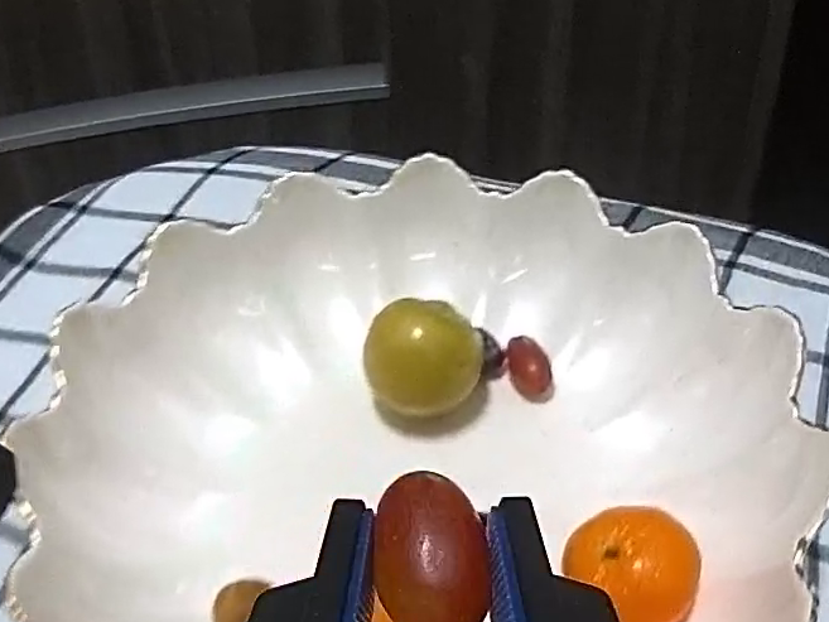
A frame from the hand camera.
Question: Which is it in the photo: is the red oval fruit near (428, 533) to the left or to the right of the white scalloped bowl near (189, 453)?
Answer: right

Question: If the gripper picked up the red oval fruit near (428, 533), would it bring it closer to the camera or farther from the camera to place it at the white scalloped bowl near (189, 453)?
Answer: farther

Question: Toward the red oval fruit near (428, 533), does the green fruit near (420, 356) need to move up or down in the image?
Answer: down

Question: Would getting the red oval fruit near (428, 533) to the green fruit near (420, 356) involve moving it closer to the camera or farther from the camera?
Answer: farther

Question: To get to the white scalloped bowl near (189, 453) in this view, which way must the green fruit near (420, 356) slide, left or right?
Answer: left

